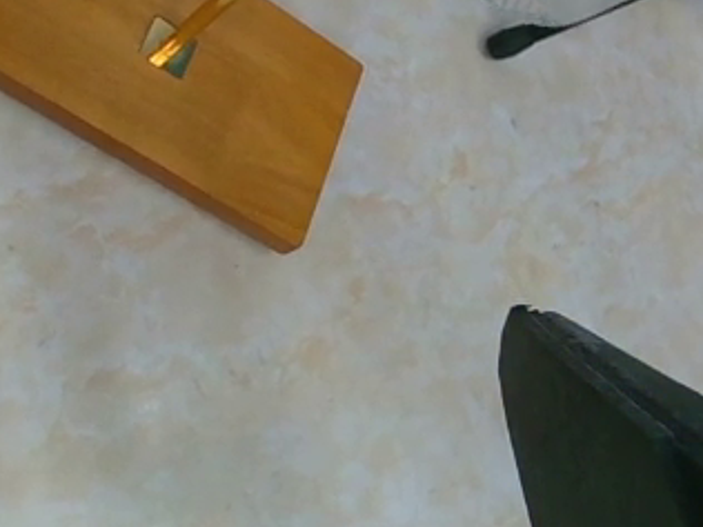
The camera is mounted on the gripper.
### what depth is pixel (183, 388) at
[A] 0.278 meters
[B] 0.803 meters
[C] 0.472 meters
C

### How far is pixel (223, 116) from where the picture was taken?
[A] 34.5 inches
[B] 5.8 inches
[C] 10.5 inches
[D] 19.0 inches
D

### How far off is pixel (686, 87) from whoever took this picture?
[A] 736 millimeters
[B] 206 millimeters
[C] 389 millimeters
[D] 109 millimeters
A

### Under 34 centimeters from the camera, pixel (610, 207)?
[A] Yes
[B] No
B

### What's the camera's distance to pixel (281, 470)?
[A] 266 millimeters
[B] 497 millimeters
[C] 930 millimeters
B

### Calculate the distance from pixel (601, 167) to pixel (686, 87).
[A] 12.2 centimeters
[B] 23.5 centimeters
A

